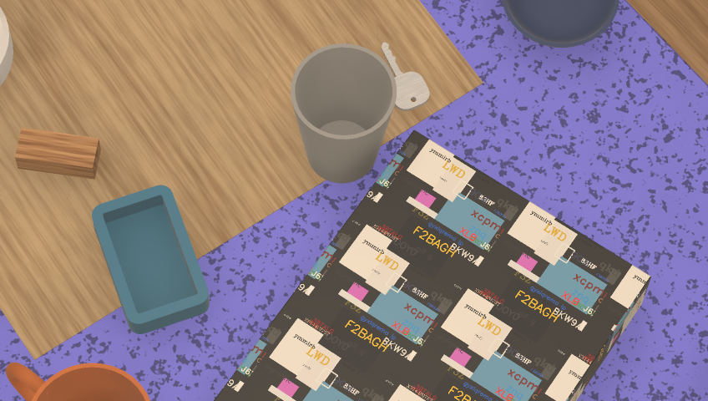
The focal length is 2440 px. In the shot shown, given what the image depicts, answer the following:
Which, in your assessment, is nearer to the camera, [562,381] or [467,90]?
[562,381]

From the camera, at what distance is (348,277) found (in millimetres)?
1676

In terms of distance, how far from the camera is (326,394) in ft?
5.388

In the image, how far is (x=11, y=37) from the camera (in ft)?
5.922

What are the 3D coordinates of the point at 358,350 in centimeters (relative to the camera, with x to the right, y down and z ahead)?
(0.3, 10.1, 165.5)

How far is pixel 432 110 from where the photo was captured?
178.7 cm

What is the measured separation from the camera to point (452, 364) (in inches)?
65.04

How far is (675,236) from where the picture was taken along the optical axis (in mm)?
1752

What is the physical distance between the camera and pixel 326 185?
1.763 metres

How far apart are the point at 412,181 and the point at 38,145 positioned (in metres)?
0.271

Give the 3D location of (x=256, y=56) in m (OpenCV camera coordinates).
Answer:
(-0.072, -0.106, 1.802)

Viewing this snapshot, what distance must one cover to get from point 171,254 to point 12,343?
12.8 cm

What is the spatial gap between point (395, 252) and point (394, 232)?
15 millimetres

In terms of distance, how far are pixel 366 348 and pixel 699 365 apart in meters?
0.241

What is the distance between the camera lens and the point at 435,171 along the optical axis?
1.708 metres

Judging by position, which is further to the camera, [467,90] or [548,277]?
[467,90]
